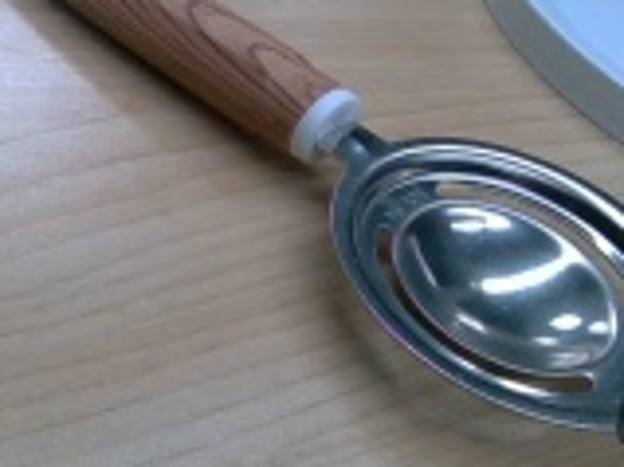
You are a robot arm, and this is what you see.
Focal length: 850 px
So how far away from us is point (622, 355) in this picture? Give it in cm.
16.3
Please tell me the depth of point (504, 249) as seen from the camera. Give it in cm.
17.2
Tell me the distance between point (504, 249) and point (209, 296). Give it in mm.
56
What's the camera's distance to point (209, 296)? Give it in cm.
15.8
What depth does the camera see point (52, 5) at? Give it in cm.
20.9
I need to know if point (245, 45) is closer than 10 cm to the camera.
No
